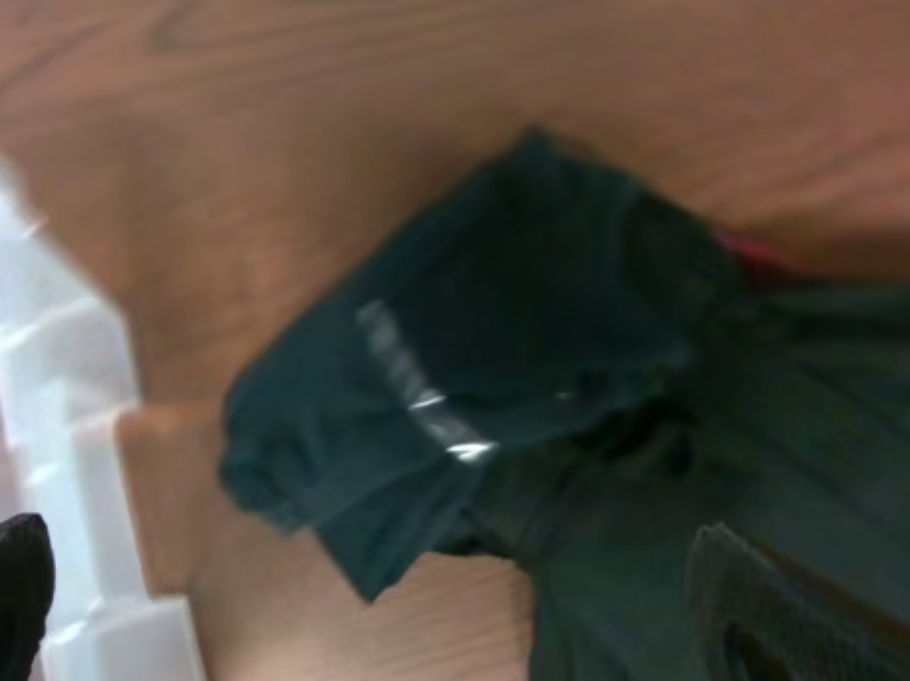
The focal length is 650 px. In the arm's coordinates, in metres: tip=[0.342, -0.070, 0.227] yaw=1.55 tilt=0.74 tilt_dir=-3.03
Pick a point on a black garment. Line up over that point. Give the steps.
Black garment: pixel (799, 419)
Where the gripper would land: (420, 550)
Gap right in the picture ≈ 0.179 m
Gap up in the picture ≈ 0.061 m
Picture right, in the arm's axes = (cos(yaw), sin(yaw)) = (cos(1.55), sin(1.55)) = (0.021, 1.000)
Picture up, in the arm's axes = (-sin(yaw), cos(yaw)) = (-1.000, 0.021)
Move = gap right * picture right + gap up * picture up = 0.179 * (0.021, 1.000) + 0.061 * (-1.000, 0.021) = (-0.057, 0.180) m
New position = tip + move = (0.342, -0.070) + (-0.057, 0.180) = (0.285, 0.110) m
Length of the move = sqrt((-0.057)^2 + 0.180^2) = 0.189 m
Lined up before moving (within 0.02 m)? 0.189 >= 0.02, so no
